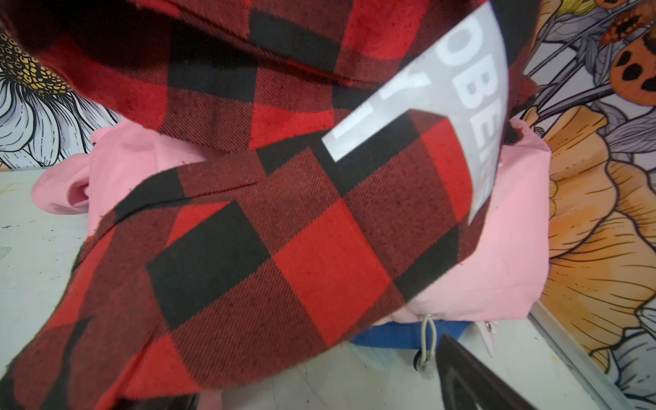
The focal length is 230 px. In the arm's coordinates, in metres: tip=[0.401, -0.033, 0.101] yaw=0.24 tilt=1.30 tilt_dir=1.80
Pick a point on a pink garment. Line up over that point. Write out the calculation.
Pink garment: pixel (490, 288)
Where the gripper would land: (316, 404)
Gap right in the image ≈ 0.099 m
Gap up in the image ≈ 0.034 m
Image right, in the arm's axes = (cos(yaw), sin(yaw)) = (cos(0.24), sin(0.24)) = (0.971, 0.238)
Image up, in the arm's axes = (-sin(yaw), cos(yaw)) = (-0.238, 0.971)
Move = gap right · image right + gap up · image up = 0.099 · (0.971, 0.238) + 0.034 · (-0.238, 0.971) = (0.088, 0.057) m
Target = tip + move = (0.401, -0.033) + (0.088, 0.057) = (0.489, 0.024) m
Distance to move = √(0.088² + 0.057²) = 0.105 m
Lined up already (within 0.02 m)? 0.105 ≥ 0.02, so no
